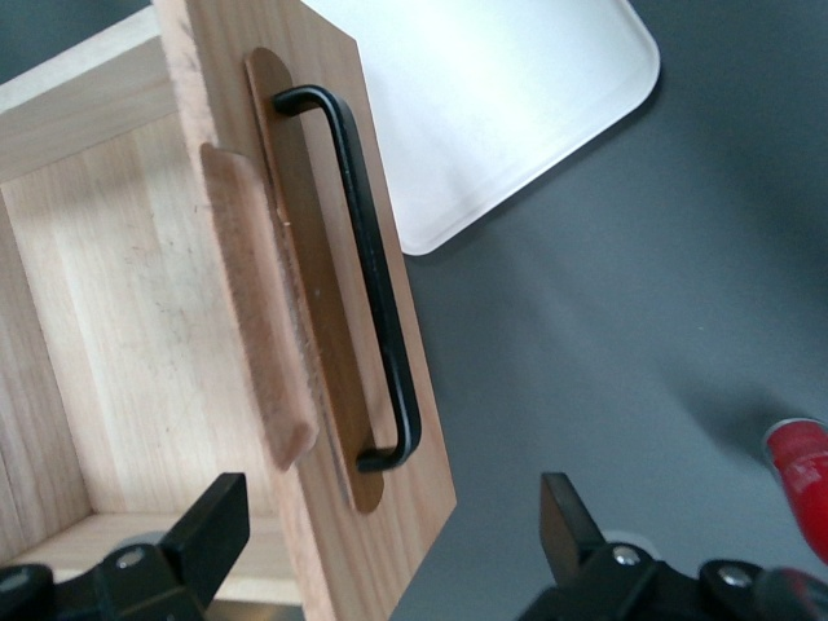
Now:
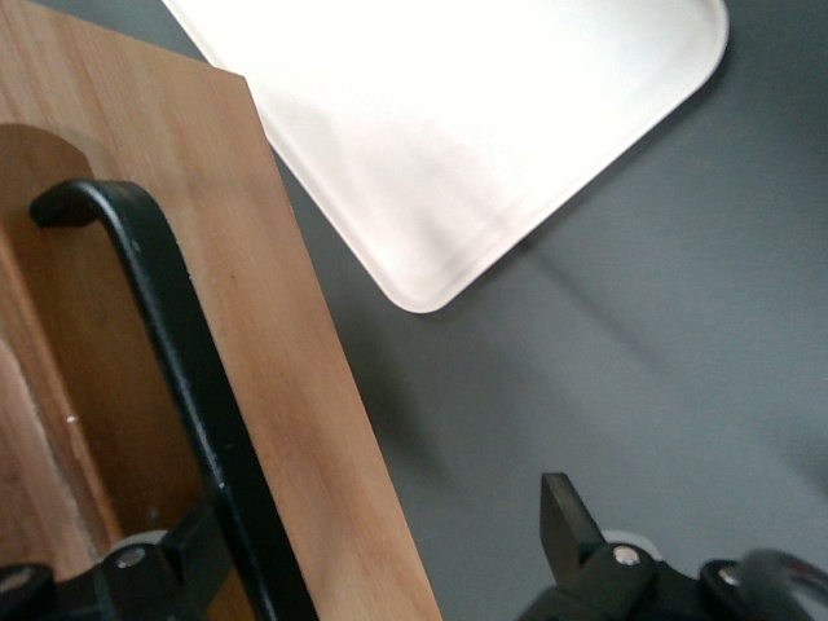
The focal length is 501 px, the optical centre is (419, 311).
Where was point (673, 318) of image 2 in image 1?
[602, 277]
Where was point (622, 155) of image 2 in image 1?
[579, 151]
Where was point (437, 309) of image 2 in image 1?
[426, 254]
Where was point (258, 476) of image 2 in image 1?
moved
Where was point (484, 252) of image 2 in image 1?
[468, 213]
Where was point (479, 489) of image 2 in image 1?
[441, 403]
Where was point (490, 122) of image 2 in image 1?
[486, 113]
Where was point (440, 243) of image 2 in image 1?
[435, 202]
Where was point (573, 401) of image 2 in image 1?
[522, 336]
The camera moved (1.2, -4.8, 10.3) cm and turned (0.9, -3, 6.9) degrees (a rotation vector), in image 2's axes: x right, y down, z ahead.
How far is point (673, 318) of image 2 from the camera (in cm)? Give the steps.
In image 1: (602, 277)
Lens distortion: small
With the camera's turn undone = (602, 277) rotated by (-0.9, 3, -6.9) degrees = (627, 261)
Disparity in y = 261 - 318 = -57 px
Pixels from centre = 261 - 311 = -50 px
Depth = (focal length × move down - pixels from centre × move ahead) / disparity = (501 × (-4.8) - (-50) × 10.3) / (-57) = (-2404.8 - (-515)) / (-57) = -1889.8 / (-57) = 33.2 cm
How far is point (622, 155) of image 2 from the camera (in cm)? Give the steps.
In image 1: (579, 151)
Lens distortion: small
With the camera's turn undone = (579, 151) rotated by (-0.9, 3, -6.9) degrees = (587, 137)
Disparity in x = 587 - 622 = -35 px
Pixels from centre = 587 - 419 = 168 px
Depth = (focal length × move right - pixels from centre × move ahead) / disparity = (501 × 1.2 - 168 × 10.3) / (-35) = (601.2 - 1730.4) / (-35) = -1129.2 / (-35) = 32.3 cm
